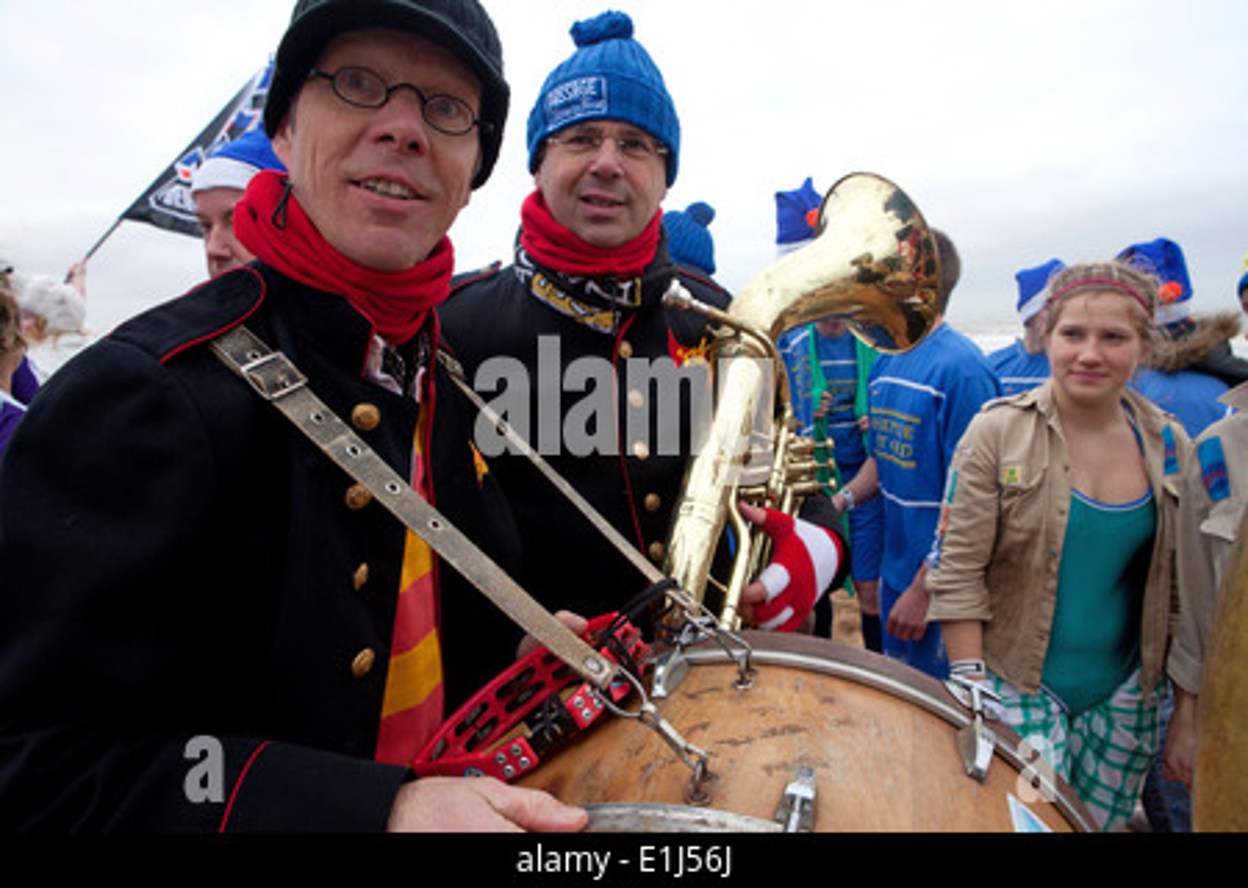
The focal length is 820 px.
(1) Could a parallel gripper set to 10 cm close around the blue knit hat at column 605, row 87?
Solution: No.
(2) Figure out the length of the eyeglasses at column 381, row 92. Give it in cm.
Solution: 15.4
